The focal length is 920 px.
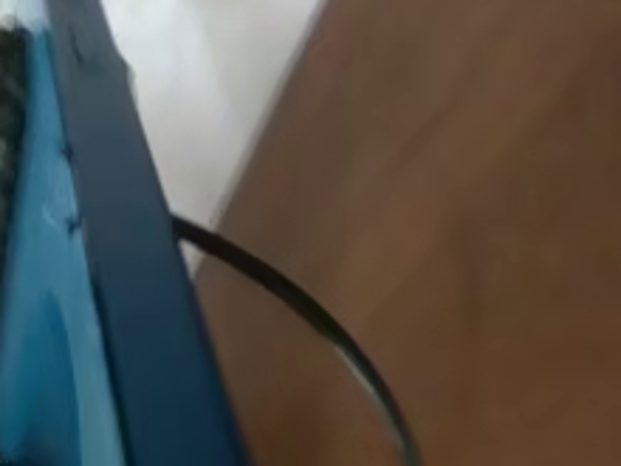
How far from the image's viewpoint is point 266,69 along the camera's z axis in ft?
1.80

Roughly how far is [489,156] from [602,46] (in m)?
0.07

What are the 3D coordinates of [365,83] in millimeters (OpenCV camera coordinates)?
(26, -77, 479)

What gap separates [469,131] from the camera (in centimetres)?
41.3

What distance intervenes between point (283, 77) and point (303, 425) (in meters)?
0.22

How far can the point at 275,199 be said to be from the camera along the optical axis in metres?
0.59

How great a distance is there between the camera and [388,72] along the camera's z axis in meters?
0.46

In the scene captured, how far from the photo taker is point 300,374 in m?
0.59

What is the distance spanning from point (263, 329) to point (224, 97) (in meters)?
0.16

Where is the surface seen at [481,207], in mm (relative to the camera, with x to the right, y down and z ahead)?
(70, -12, 415)

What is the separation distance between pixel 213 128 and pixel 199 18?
0.355 feet

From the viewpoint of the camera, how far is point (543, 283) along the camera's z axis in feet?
1.27

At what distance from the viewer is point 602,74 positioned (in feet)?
1.13

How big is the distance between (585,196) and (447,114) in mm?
84

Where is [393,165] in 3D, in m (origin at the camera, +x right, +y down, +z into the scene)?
(0.039, -0.034, 0.469)

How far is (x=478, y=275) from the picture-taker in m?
0.42

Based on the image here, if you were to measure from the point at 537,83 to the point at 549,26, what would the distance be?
22mm

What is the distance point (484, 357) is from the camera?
42.7 centimetres
